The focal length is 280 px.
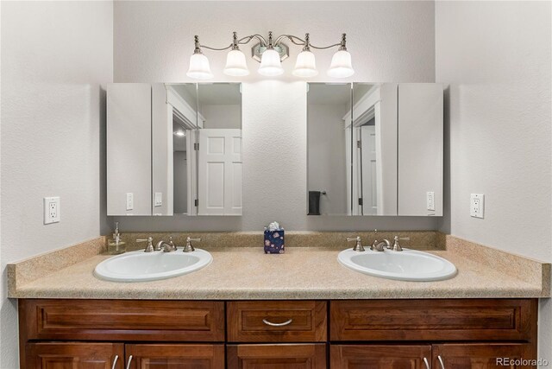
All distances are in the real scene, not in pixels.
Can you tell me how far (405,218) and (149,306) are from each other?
1407 millimetres

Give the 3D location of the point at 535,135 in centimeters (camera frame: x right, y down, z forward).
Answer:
(94, -18, 100)

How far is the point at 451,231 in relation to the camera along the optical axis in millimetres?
1506

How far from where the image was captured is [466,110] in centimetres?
138

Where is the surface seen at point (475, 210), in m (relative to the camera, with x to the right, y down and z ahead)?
(0.94, 0.12, 1.30)

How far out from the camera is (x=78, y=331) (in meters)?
1.04

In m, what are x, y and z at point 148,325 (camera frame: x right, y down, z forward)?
(-0.47, 0.52, 1.03)

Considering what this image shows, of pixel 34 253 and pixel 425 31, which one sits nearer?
pixel 34 253

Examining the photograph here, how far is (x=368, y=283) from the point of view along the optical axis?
1051 millimetres

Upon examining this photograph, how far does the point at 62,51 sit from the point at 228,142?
850 millimetres

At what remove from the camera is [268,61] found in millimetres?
1480

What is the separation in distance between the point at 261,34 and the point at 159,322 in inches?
61.2

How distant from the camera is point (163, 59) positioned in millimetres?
1624

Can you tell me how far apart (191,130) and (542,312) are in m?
1.73

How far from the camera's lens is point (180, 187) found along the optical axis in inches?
62.0

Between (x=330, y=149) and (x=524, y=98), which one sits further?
(x=330, y=149)

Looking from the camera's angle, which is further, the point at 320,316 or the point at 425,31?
the point at 425,31

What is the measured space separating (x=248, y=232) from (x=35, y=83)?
1.17 metres

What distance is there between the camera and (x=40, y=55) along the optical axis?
3.71ft

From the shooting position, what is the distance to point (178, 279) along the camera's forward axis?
3.60ft

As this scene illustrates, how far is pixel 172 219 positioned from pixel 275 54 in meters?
1.12
